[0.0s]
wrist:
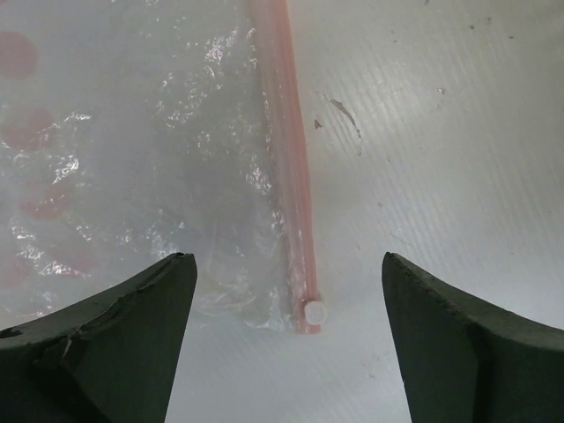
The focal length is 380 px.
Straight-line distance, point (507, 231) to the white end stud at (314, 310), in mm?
129

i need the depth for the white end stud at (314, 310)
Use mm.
242

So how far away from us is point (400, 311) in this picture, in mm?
122

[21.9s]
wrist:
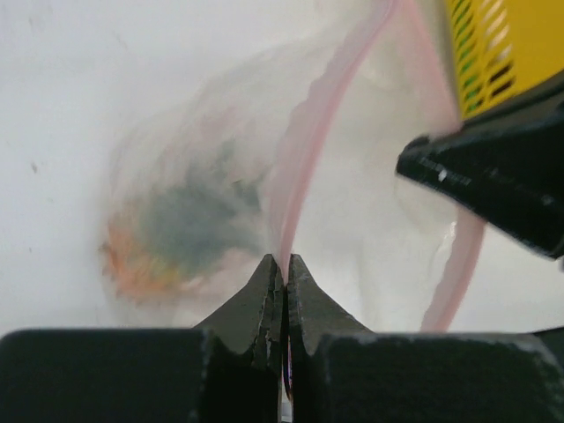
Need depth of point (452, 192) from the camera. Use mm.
181

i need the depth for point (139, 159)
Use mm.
414

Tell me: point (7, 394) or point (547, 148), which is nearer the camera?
point (7, 394)

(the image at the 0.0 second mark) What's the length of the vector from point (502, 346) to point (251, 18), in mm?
199

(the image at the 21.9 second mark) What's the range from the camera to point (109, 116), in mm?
417

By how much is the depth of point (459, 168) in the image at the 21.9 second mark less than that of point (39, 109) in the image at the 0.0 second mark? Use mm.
49

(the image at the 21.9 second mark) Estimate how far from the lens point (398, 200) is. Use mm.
428

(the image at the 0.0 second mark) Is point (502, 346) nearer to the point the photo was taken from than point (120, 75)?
Yes.

